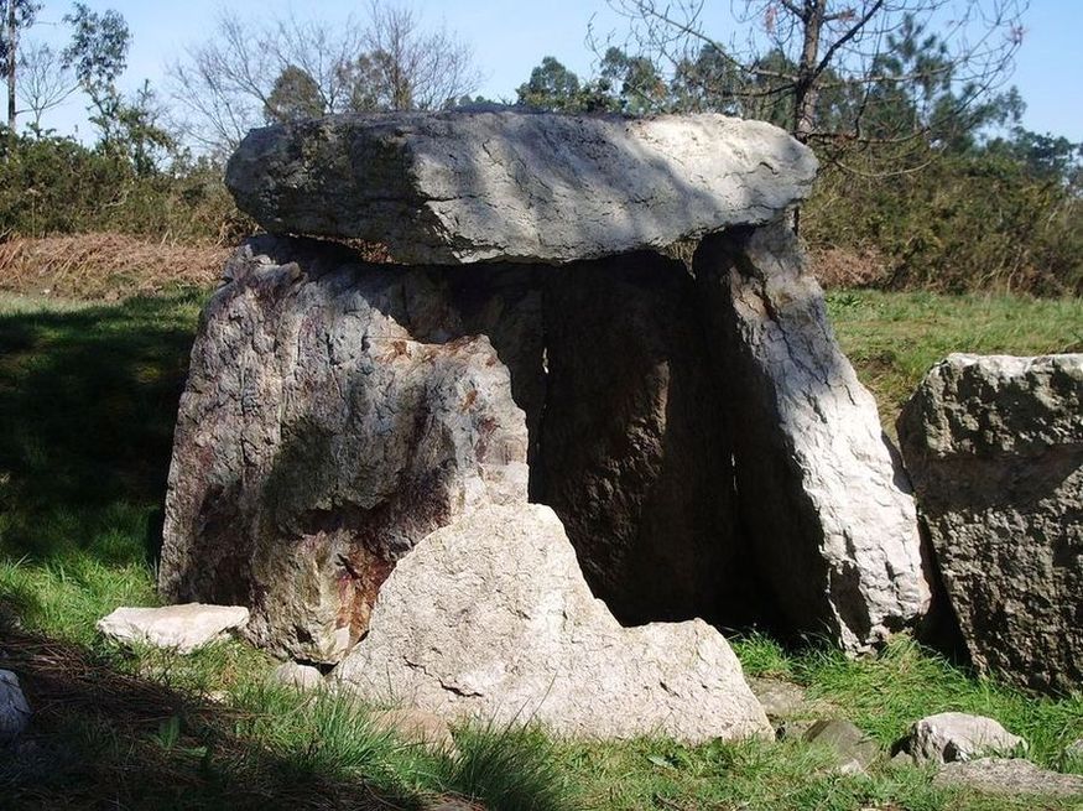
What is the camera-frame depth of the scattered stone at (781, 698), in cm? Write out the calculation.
Edges: (754, 695), (806, 695)
True size across the view ≈ 20.6 cm
Apparent size = 806 - 754 = 52 px
Focal length ≈ 1300 px
Distance = focal length * true size / apparent size = 1300 * 20.6 / 52 = 515.0 cm
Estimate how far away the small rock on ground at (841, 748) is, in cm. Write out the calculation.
Edges: (816, 721), (869, 767)
True size across the view ≈ 24.6 cm
Apparent size = sqrt((869 - 816)^2 + (767 - 721)^2) = 70 px
Distance = focal length * true size / apparent size = 1300 * 24.6 / 70 = 456.9 cm
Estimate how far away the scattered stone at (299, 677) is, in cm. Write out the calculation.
Edges: (274, 670), (324, 681)
True size across the view ≈ 18.2 cm
Apparent size = sqrt((324 - 274)^2 + (681 - 670)^2) = 51 px
Distance = focal length * true size / apparent size = 1300 * 18.2 / 51 = 463.9 cm
